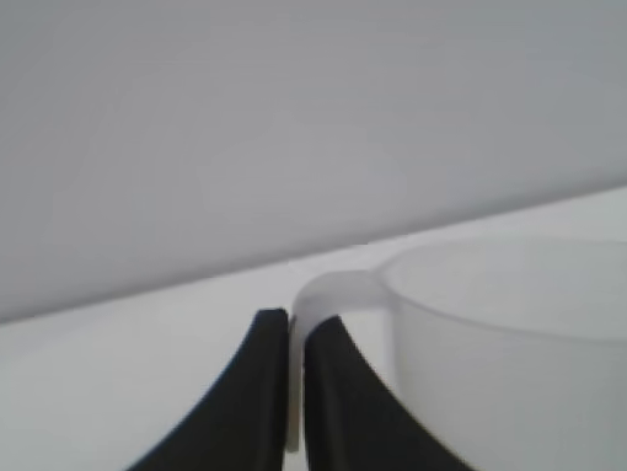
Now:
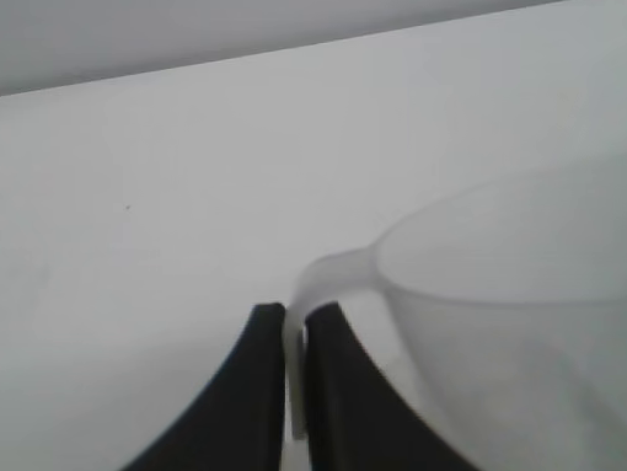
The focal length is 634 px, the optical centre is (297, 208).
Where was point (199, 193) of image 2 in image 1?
hidden
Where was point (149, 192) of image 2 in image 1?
hidden
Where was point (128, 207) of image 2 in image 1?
hidden
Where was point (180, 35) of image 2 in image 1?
[230, 259]
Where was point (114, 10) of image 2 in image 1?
[175, 246]
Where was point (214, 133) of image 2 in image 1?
hidden
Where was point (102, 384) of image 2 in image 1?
out of view
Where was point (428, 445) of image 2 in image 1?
on the gripper
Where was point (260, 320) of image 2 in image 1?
on the gripper
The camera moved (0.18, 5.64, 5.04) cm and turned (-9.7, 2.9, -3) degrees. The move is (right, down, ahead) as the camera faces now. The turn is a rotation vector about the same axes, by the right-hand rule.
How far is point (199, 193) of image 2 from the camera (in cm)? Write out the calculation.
Same point in image 1: hidden, so can't triangulate
Depth by eye: about 25.4 cm
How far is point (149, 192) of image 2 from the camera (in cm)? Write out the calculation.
Same point in image 1: hidden, so can't triangulate
Depth by eye: about 25.8 cm
